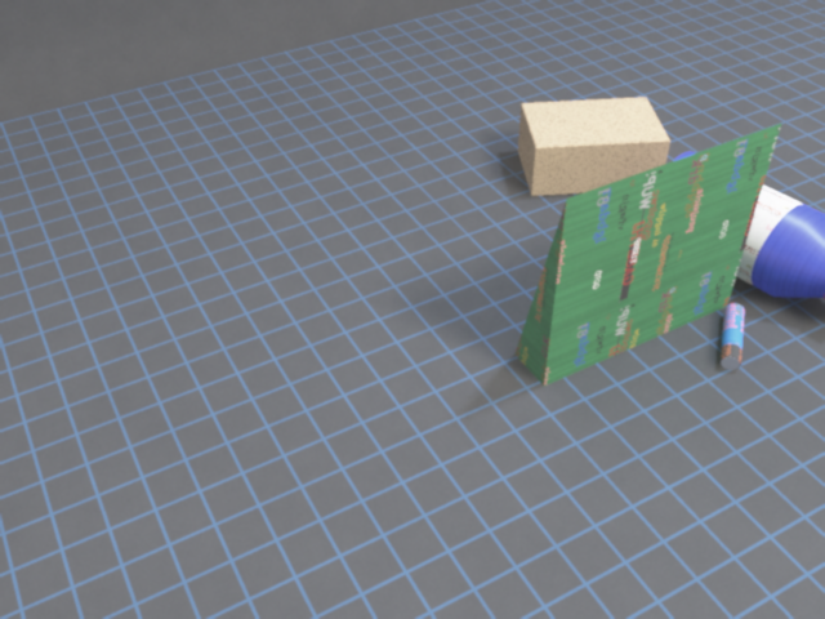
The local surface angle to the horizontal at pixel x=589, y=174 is 90°.
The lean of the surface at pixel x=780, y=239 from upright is 45°.
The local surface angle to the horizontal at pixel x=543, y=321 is 90°.
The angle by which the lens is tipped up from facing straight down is 48°.
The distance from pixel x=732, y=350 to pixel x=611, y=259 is 9 centimetres.
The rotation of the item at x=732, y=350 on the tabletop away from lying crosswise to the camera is 72°.
